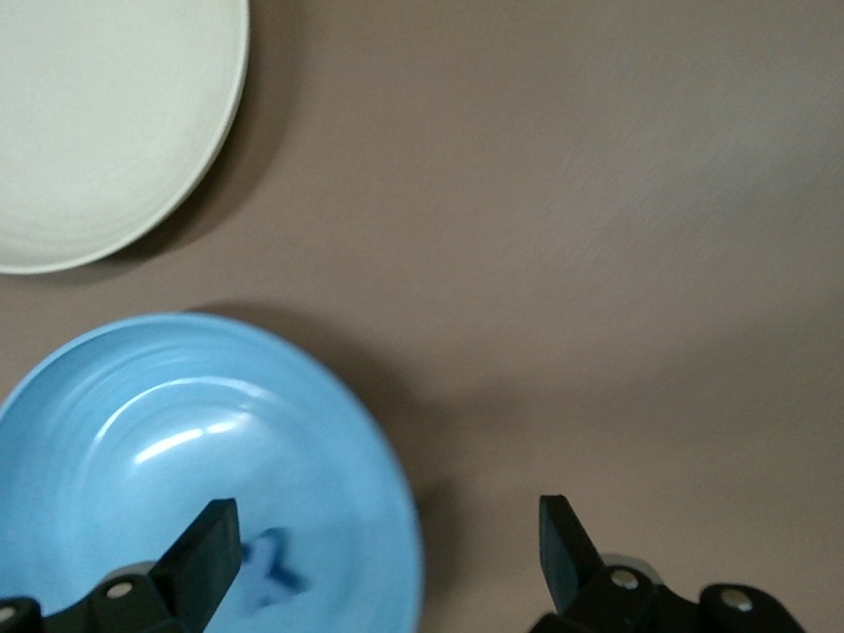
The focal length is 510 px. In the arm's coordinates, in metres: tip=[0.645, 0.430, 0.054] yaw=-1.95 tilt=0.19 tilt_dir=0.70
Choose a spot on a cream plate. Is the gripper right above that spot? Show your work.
Cream plate: pixel (106, 120)
Spot straight below the gripper: (417, 458)
Offset right in the image ≈ -0.135 m
Offset up in the image ≈ 0.147 m
Image right, in the arm's axes = (cos(yaw), sin(yaw)) = (cos(-1.95), sin(-1.95)) = (-0.370, -0.929)
Image up, in the arm's axes = (-sin(yaw), cos(yaw)) = (0.929, -0.370)
Move = offset right × image right + offset up × image up = -0.135 × (-0.370, -0.929) + 0.147 × (0.929, -0.370) = (0.187, 0.071) m
Goal = tip + move = (0.645, 0.430) + (0.187, 0.071) = (0.832, 0.501) m
Distance to move = √(0.187² + 0.071²) = 0.200 m
Lined up (within 0.02 m)? 0.200 ≥ 0.02, so no
